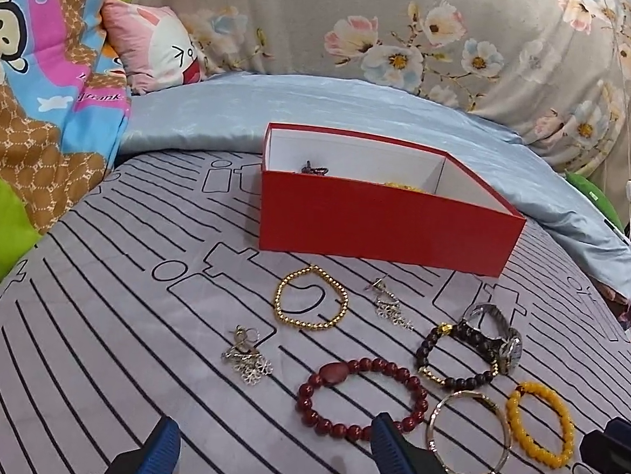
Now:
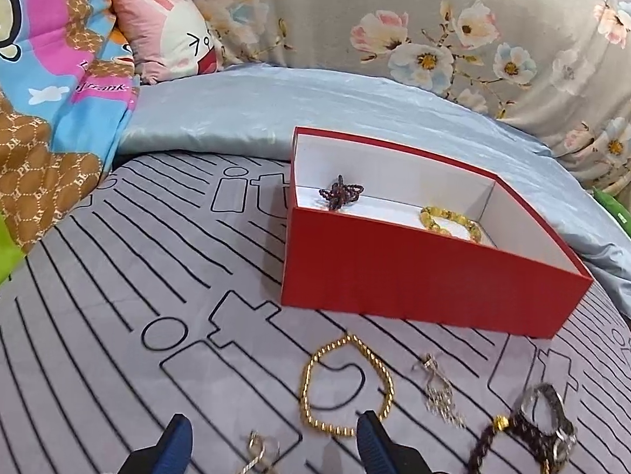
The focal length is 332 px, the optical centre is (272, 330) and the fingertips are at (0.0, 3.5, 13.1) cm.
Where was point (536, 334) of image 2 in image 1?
[483, 272]
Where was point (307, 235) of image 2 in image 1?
[274, 191]
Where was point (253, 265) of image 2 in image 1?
[237, 226]
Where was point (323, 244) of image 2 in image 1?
[287, 197]
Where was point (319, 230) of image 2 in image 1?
[283, 187]
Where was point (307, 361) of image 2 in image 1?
[279, 283]
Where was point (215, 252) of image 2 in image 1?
[207, 219]
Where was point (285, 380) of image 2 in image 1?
[262, 295]
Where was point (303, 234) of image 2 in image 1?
[272, 190]
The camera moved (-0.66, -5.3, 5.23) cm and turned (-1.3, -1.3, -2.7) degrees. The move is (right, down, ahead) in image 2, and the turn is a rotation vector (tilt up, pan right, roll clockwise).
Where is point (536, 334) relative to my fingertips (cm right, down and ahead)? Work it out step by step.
Match in image 1: (483, 272)
Lens distortion: too large to triangulate
Depth ≈ 19.7 cm
Right of the camera ≈ 20.5 cm
Down from the camera ≈ 0.3 cm
From the fingertips = (right, down, depth) - fingertips = (20.5, 0.3, 19.7) - (0.0, 3.5, 13.1) = (20.5, -3.2, 6.6) cm
Between the fingers? no
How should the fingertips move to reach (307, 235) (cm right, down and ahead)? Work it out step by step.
Match in image 1: (274, 191)
Lens distortion: too large to triangulate
Depth ≈ 16.0 cm
Right of the camera = (x - centre x) * depth / focal length = (307 - 272) * 16.0 / 332 = 1.7 cm
Down from the camera = (y - centre y) * depth / focal length = (235 - 330) * 16.0 / 332 = -4.6 cm
From the fingertips = (right, down, depth) - fingertips = (1.7, -4.6, 16.0) - (0.0, 3.5, 13.1) = (1.7, -8.1, 2.9) cm
Between the fingers? no
